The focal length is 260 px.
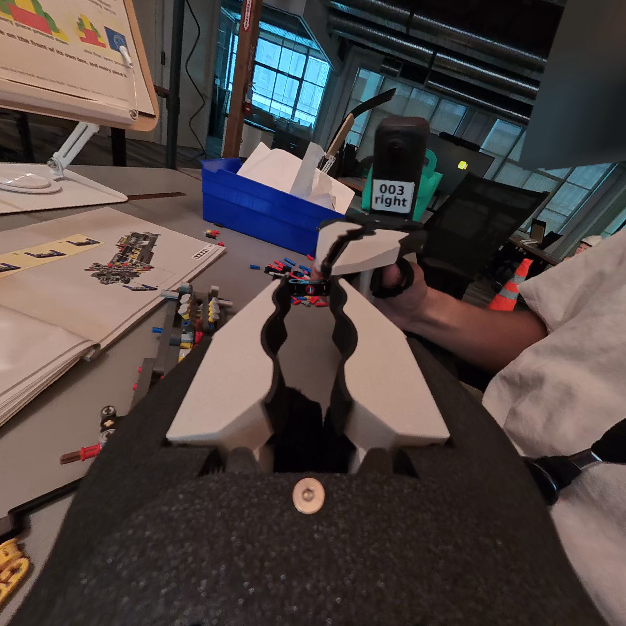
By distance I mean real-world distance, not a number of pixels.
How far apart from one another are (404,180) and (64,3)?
1.522 ft

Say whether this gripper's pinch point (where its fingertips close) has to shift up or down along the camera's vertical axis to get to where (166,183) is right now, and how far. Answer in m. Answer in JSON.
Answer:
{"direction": "up", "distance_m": 0.290}

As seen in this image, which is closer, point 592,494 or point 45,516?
point 45,516

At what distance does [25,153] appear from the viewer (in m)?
1.084

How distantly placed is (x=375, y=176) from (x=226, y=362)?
0.241m

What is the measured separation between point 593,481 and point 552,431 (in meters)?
0.041

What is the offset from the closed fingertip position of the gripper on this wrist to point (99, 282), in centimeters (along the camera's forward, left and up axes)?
(11.9, 22.1, 1.7)

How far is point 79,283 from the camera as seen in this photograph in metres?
0.261

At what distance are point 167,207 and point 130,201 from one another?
58 mm

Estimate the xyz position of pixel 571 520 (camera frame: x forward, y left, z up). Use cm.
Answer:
(17.9, -17.6, -14.2)

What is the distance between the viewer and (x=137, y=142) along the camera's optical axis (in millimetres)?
3839

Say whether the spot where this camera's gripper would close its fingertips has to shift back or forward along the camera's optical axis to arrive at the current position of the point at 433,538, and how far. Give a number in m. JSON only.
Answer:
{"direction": "back", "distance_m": 0.108}

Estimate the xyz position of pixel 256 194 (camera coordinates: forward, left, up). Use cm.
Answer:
(47.4, 10.2, 21.3)

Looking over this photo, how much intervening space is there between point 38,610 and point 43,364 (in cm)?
19.7

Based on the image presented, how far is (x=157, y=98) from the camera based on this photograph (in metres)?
4.000

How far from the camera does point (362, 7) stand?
409.0 cm

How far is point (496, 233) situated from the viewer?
3.505 ft

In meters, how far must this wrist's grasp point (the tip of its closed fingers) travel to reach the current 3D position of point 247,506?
0.116

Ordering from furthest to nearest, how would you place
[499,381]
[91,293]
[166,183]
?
1. [166,183]
2. [499,381]
3. [91,293]

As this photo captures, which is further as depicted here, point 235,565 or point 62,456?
point 62,456

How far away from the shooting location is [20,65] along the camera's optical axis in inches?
11.17

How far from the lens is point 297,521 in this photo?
46mm

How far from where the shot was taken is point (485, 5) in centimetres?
354.0

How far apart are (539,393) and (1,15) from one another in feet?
2.127

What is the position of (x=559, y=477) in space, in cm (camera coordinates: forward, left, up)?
(18.7, -17.5, -11.7)

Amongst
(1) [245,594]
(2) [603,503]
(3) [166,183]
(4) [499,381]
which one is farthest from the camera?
(3) [166,183]

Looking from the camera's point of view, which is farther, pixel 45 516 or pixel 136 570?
pixel 45 516
